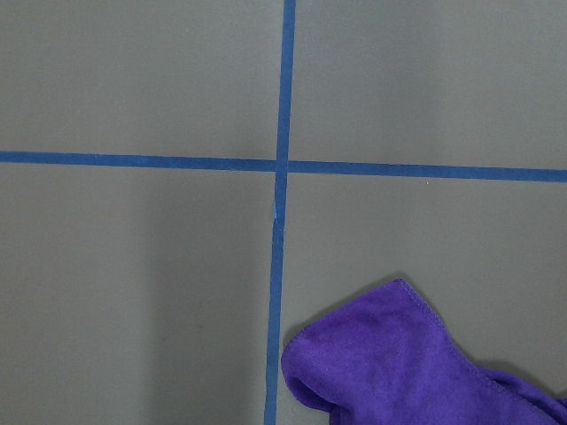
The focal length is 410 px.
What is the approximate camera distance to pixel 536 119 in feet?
1.090

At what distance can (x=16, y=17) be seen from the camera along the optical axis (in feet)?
1.183

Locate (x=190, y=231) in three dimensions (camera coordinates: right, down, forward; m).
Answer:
(-0.080, 0.017, 0.349)

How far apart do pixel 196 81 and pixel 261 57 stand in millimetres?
59

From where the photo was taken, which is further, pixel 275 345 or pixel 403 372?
pixel 275 345

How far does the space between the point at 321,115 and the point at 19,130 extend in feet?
0.865

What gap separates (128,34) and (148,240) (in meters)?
0.179

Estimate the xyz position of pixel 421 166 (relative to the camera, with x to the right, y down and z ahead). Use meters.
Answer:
(0.112, -0.037, 0.337)

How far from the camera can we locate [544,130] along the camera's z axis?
0.332 m

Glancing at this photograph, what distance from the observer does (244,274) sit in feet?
1.135

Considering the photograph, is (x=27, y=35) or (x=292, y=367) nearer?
(x=292, y=367)

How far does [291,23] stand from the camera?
345 mm

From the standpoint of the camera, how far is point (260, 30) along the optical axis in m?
0.347

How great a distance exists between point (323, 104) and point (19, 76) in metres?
0.268

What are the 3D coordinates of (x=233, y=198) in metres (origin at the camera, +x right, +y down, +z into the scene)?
(-0.043, -0.011, 0.347)

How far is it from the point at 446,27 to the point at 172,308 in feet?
1.077

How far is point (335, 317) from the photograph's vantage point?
334 millimetres

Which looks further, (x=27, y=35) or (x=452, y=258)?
(x=27, y=35)

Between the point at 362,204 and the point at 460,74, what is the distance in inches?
5.24

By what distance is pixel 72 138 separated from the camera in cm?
35.6

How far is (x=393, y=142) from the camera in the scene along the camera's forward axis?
33.9cm
